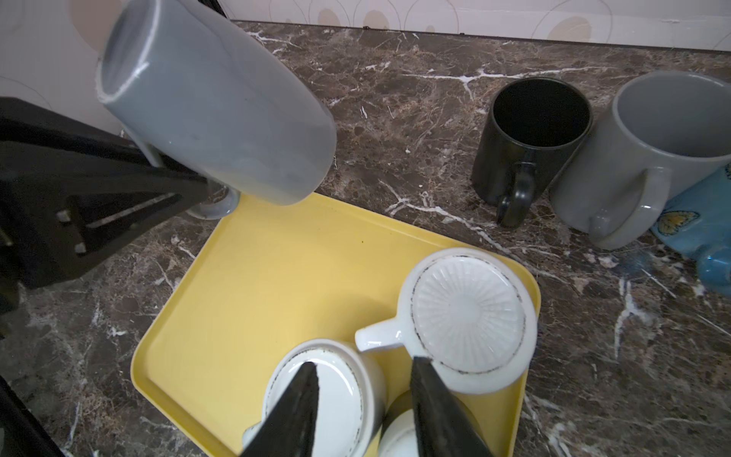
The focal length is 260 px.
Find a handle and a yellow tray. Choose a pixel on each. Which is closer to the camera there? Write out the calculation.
Handle: pixel (382, 335), depth ≈ 18.7 cm
Yellow tray: pixel (298, 273), depth ≈ 30.6 cm
Compare the depths: 18.7 < 30.6
Answer: handle
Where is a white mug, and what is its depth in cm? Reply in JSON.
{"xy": [463, 321], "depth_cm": 17.3}
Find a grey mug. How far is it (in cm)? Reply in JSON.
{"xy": [625, 170], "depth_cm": 19.1}
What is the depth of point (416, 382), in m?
0.085
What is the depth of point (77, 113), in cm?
48.8
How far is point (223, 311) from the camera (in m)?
0.303
